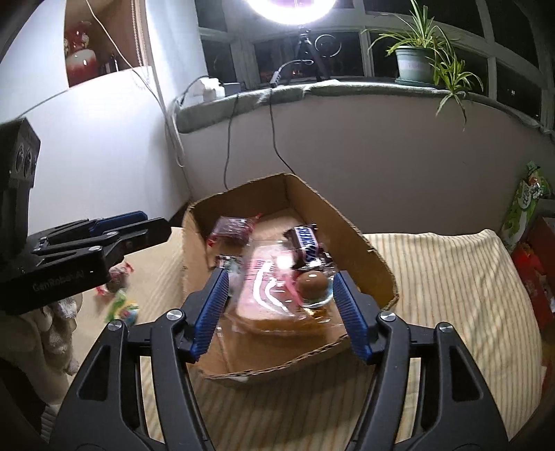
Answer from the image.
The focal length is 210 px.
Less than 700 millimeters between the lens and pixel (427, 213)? yes
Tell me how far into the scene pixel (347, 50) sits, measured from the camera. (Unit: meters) 0.853 meters
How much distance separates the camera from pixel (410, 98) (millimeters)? 366 millimeters
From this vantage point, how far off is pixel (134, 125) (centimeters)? 46.3 centimeters
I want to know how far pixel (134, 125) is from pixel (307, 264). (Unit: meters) 0.607 meters
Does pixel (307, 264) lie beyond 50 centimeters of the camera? no
